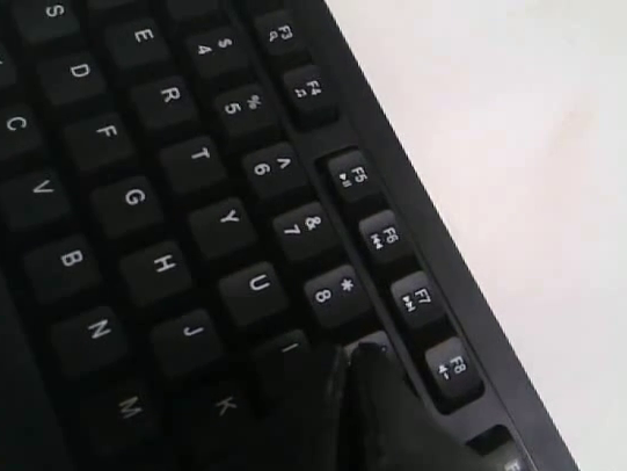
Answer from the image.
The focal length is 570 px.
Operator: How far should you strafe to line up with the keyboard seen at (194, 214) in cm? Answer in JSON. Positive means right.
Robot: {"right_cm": -4}
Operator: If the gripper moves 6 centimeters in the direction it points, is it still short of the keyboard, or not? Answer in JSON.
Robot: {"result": false}
